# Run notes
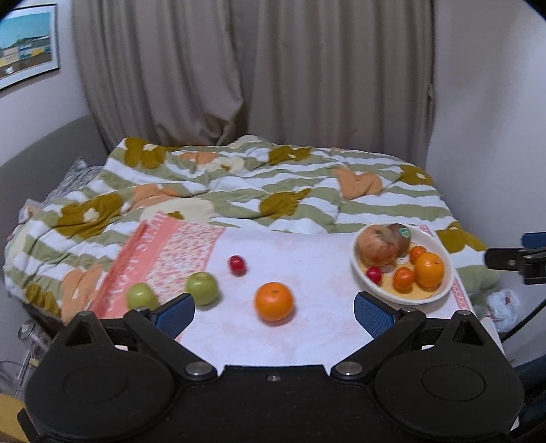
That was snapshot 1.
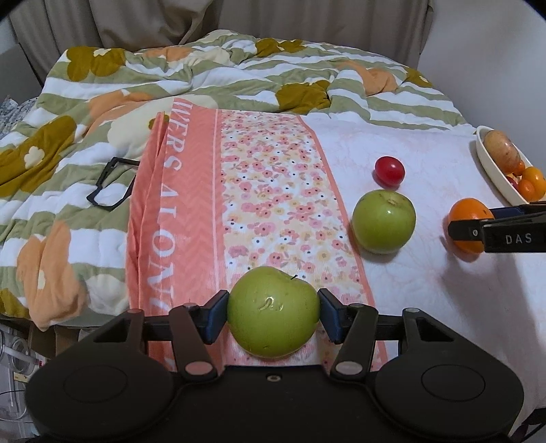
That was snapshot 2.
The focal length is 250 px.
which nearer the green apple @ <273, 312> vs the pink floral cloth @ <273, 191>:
the green apple
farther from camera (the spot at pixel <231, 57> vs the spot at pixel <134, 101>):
the spot at pixel <231, 57>
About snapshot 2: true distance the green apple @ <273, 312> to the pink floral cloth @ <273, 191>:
13 centimeters
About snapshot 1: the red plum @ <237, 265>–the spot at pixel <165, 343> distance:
35 centimeters
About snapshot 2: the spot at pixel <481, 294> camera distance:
19 centimeters
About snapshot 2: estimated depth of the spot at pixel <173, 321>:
9 centimeters
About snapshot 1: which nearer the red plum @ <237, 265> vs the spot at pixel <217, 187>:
the red plum @ <237, 265>
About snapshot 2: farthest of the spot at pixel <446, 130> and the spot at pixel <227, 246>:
the spot at pixel <446, 130>
